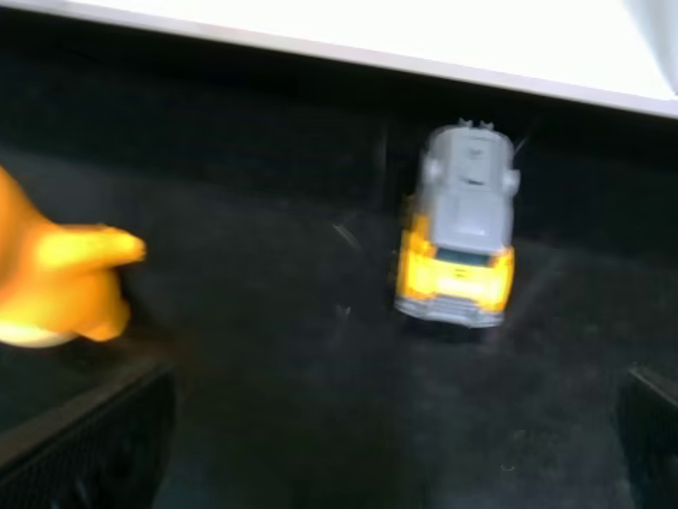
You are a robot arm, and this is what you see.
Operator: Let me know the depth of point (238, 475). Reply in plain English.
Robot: 232 mm.
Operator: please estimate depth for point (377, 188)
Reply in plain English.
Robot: 323 mm or so.
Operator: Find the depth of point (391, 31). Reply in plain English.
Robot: 261 mm, roughly.
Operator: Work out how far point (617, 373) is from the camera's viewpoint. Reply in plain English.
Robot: It's 253 mm away.
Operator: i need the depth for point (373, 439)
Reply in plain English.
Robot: 240 mm or so.
